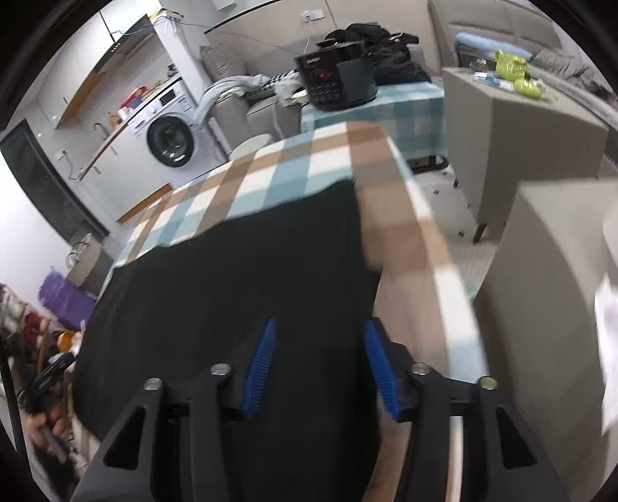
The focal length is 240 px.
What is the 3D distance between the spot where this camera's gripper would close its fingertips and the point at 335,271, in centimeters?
8.0

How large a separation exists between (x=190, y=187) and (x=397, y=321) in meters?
0.54

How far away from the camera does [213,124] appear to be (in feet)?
4.39

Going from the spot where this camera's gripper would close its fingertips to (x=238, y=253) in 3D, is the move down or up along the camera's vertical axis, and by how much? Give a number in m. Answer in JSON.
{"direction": "up", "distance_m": 0.051}

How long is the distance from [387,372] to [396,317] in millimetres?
104

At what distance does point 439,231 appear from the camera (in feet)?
0.69

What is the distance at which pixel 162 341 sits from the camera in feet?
0.72

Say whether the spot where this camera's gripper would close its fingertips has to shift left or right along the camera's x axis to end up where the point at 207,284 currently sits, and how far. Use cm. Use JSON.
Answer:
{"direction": "left", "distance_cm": 12.6}

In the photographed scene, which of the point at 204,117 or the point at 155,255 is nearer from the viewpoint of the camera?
the point at 155,255

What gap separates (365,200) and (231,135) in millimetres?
1577

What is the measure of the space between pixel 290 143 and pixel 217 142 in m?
1.68

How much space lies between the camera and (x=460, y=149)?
1.908ft

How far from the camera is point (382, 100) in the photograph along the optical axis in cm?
69.8

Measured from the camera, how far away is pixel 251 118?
4.293ft

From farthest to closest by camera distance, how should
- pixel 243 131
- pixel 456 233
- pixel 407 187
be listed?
pixel 243 131, pixel 456 233, pixel 407 187

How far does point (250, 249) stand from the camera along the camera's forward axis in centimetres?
25.1

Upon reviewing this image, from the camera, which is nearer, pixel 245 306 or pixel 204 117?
pixel 245 306

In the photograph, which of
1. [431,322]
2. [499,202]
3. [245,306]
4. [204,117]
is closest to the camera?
[431,322]

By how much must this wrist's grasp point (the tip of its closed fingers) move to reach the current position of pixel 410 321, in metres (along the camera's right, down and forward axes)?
(0.070, 0.006, 0.042)

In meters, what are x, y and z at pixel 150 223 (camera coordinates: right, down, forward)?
(-0.420, -0.108, 0.472)

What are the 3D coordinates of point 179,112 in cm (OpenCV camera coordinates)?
(-110.3, -120.7, 132.7)

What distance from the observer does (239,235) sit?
0.27m

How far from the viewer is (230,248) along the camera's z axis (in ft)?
0.86

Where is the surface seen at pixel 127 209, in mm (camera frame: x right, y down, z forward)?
(-2385, -709, 2171)

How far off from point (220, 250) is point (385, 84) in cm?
108.3

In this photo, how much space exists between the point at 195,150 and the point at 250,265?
6.796ft

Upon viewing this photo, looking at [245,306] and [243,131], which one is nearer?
[245,306]
